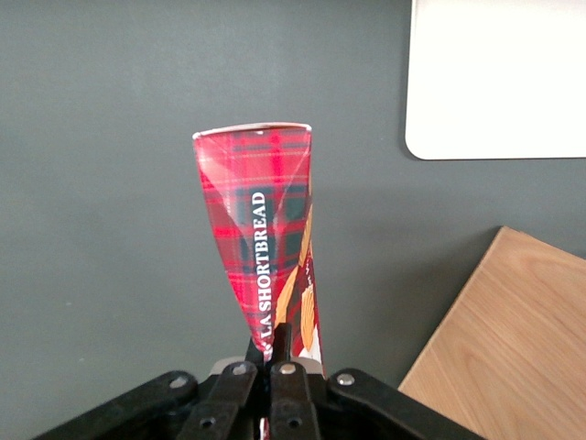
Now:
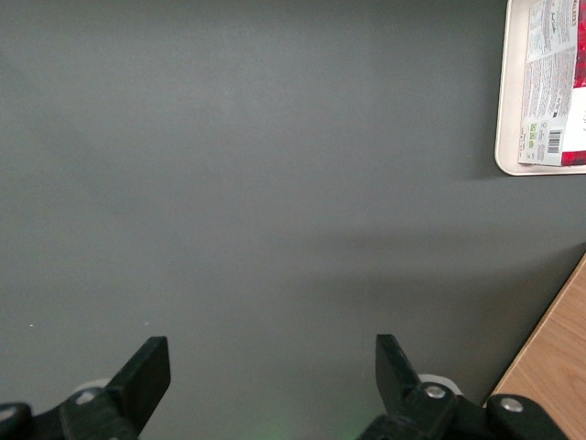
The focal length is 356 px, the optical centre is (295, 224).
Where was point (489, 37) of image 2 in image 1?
[397, 19]
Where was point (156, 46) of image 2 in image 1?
[62, 20]
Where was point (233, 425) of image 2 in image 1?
hidden
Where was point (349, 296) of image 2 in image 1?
hidden
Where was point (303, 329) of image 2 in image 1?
[224, 310]
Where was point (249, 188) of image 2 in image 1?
[164, 169]
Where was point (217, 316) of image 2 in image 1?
[139, 297]
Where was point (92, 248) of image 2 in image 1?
[9, 228]
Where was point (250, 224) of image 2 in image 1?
[167, 205]
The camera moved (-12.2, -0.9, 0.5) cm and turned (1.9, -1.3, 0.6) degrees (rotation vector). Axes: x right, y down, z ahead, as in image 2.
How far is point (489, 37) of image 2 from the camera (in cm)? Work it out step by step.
Match in image 1: (397, 19)
Lens distortion: small
Corrected for the turn = (397, 19) rotated by (-1.9, 1.3, -0.6) degrees = (402, 32)
Shift in x = 402 - 489 = -87 px
Pixels from centre = 402 - 295 = 107 px
Depth = (focal length * move right - pixels from centre * move ahead) / shift = (356 * (-12.2) - 107 * 0.5) / (-87) = (-4343.2 - 53.5) / (-87) = -4396.7 / (-87) = 50.5 cm
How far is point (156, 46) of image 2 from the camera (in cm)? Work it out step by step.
Match in image 1: (62, 20)
Lens distortion: small
Corrected for the turn = (62, 20) rotated by (-1.9, 1.3, -0.6) degrees = (75, 40)
Shift in x = 75 - 156 = -81 px
Pixels from centre = 75 - 295 = -220 px
Depth = (focal length * move right - pixels from centre * move ahead) / shift = (356 * (-12.2) - (-220) * 0.5) / (-81) = (-4343.2 - (-110)) / (-81) = -4233.2 / (-81) = 52.3 cm
